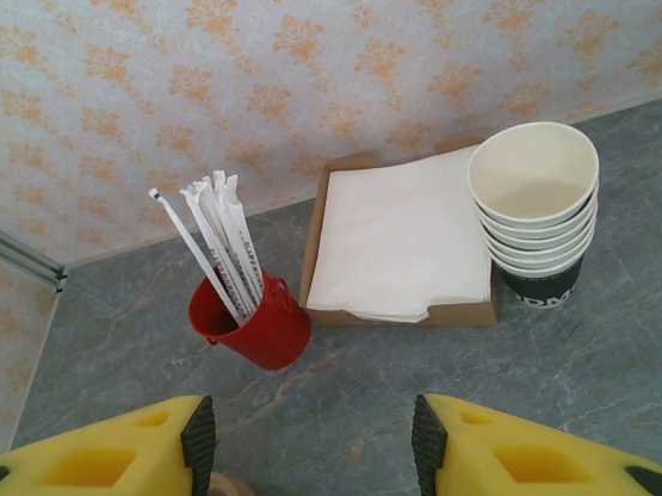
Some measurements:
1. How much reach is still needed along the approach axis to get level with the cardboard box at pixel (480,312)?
314 mm
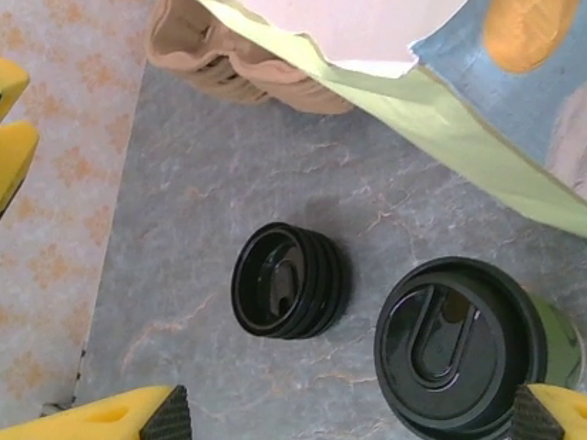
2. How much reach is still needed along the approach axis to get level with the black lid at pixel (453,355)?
128 mm
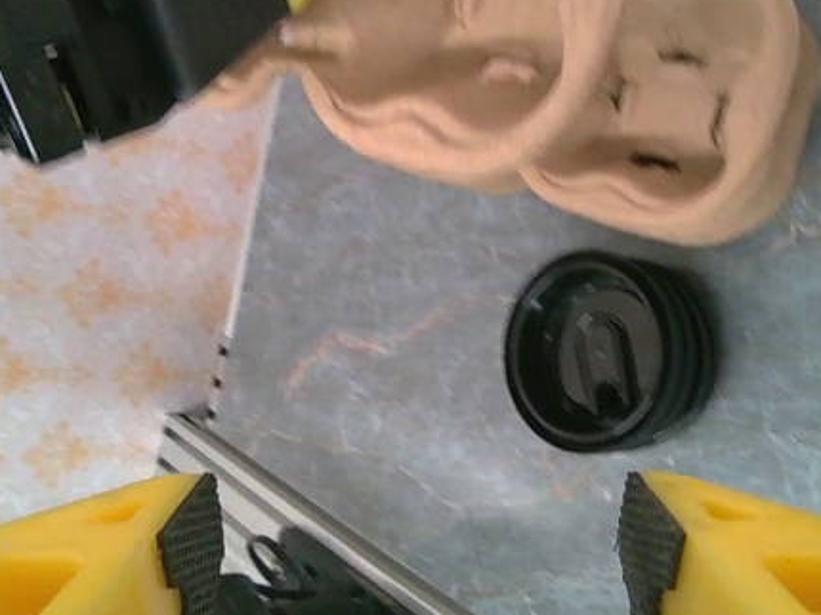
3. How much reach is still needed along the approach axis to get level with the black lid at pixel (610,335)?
215 mm
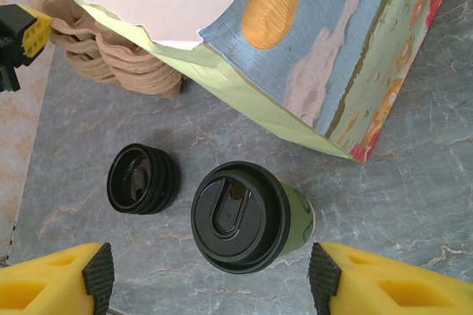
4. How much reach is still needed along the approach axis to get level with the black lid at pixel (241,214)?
135 mm
